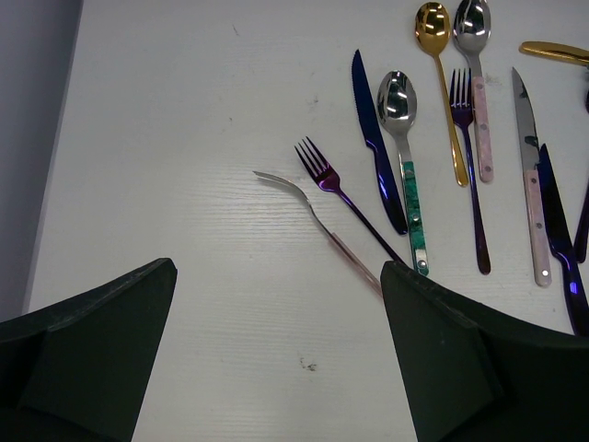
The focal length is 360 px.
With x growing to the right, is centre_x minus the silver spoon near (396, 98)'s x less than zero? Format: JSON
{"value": "yes"}
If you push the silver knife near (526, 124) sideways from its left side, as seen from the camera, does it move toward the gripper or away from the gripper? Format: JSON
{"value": "away from the gripper"}
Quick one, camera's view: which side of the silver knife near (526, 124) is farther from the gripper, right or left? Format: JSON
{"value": "right"}
